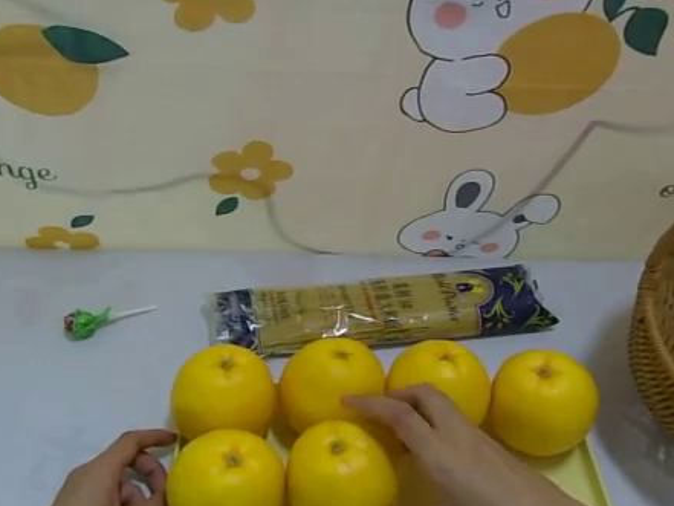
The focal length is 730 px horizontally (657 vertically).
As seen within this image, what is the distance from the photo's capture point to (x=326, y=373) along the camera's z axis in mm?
507

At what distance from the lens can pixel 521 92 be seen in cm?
55.6

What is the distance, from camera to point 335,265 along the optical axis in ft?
2.264

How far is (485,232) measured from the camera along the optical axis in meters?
0.696

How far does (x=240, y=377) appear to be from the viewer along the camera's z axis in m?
0.500

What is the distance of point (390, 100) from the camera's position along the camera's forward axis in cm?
56.0

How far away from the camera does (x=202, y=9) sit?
49.2 centimetres

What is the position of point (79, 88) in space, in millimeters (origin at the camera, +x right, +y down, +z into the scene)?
(-191, -135, 531)

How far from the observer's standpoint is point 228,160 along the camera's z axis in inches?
23.97

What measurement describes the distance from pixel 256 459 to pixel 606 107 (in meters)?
0.388

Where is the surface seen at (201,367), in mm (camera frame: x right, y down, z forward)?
(-96, 89, 507)

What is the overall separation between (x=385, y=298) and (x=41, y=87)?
1.096ft

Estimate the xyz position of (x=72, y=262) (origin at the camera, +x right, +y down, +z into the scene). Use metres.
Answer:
(-0.260, 0.011, 0.703)

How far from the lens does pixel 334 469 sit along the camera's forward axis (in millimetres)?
443
